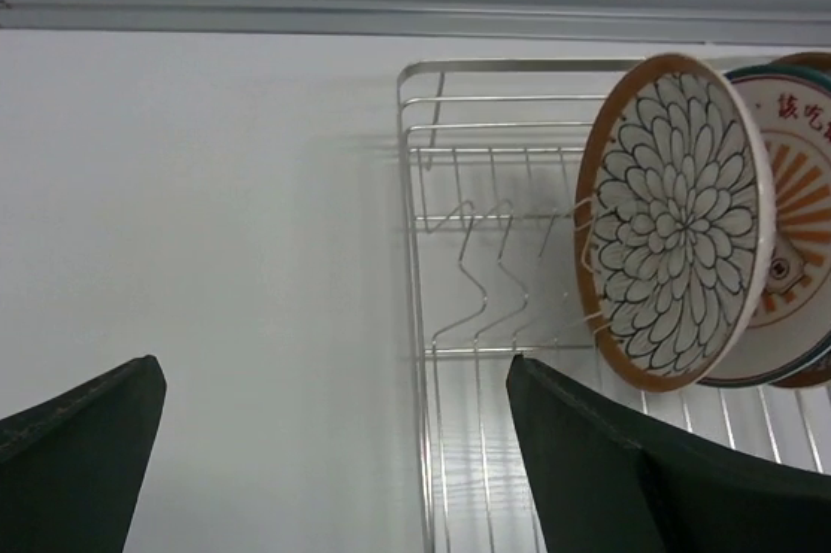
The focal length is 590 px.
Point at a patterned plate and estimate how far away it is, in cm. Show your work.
Pixel: (673, 193)
Edges: (674, 55), (674, 388)
Apparent span = 388 - 55 = 333 px
Physical span ≈ 19.5 cm
Distance from the camera = focal length * physical span / apparent span = 590 * 19.5 / 333 = 34.5 cm
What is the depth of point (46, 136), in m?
0.51
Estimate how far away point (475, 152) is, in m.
0.51
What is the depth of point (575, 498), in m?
0.10
